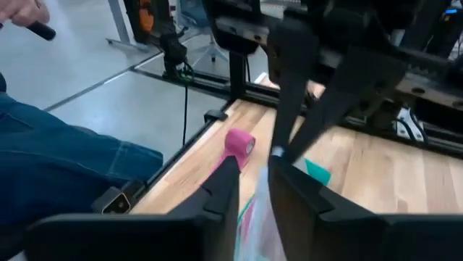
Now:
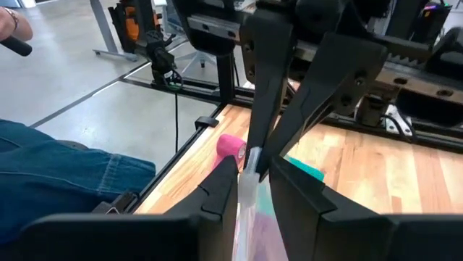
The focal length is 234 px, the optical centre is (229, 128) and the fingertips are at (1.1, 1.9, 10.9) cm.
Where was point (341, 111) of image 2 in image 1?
[356, 114]
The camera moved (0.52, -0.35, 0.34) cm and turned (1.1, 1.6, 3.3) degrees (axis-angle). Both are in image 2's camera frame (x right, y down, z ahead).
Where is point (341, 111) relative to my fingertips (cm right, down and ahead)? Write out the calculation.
Match in image 1: (356, 114)
Lens distortion: small
Without the rotation = (356, 114) rotated by (-1.1, -1.6, -3.3) degrees = (347, 112)
Shift in x = 347 - 341 = 6 px, too small to triangulate
Estimated depth: about 14.5 cm
Right of the camera = (x - centre x) * depth / focal length = (341 - 229) * 14.5 / 234 = 6.9 cm
Down from the camera = (y - centre y) * depth / focal length = (111 - 128) * 14.5 / 234 = -1.1 cm
Offset = (right, down, depth) - fingertips = (6.9, -1.1, 14.5) - (1.1, 1.9, 10.9) = (5.8, -3.0, 3.6) cm
Would the fingertips close on that exact spot? no
